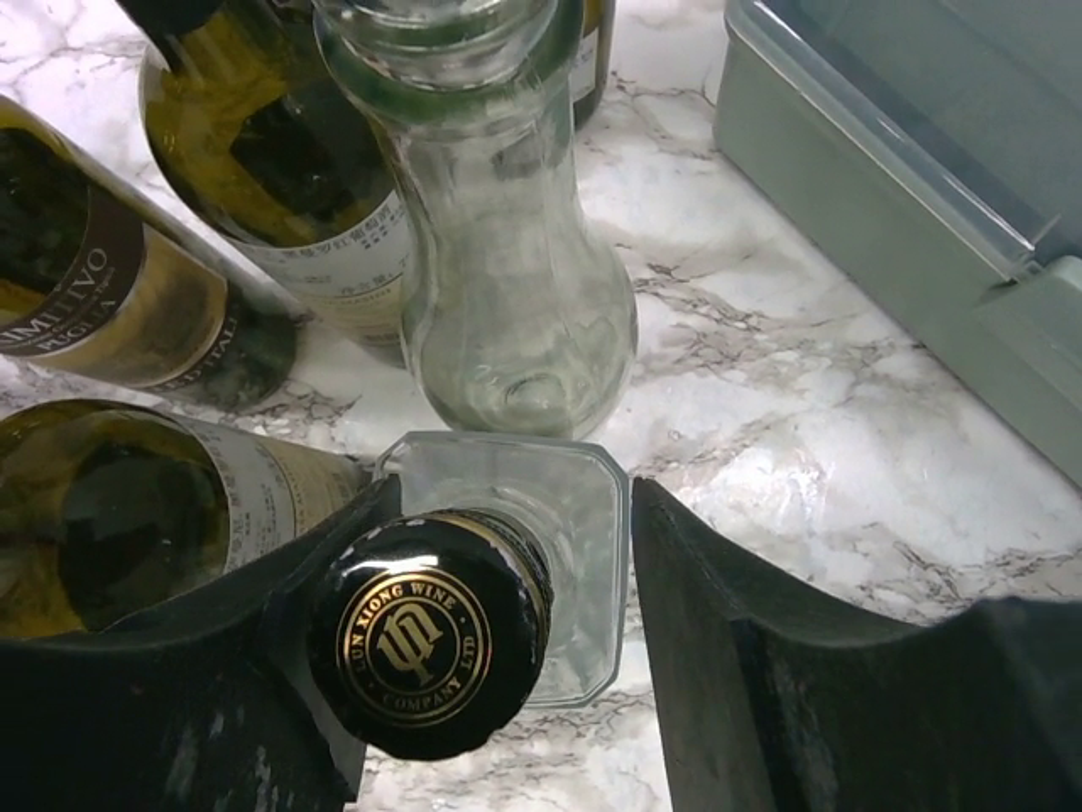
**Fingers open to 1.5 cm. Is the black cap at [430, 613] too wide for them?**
Yes.

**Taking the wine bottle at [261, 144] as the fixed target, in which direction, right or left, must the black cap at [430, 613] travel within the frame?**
Left.

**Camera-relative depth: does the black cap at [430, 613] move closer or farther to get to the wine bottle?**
Farther.

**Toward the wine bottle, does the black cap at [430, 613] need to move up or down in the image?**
Up.

